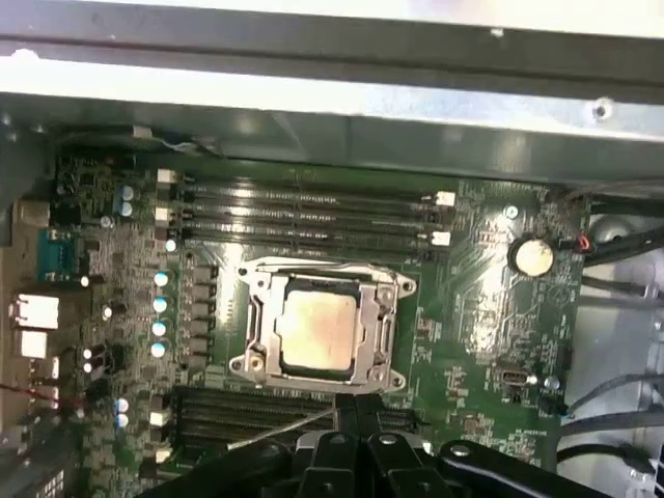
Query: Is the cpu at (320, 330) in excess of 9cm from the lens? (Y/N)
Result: Y
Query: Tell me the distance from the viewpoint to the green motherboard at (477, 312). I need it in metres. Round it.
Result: 0.24
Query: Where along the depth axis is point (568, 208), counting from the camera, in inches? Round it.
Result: 9
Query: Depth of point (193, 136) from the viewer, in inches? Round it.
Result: 8
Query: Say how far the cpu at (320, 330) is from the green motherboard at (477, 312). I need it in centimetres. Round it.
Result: 9
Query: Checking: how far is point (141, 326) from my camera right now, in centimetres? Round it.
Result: 25
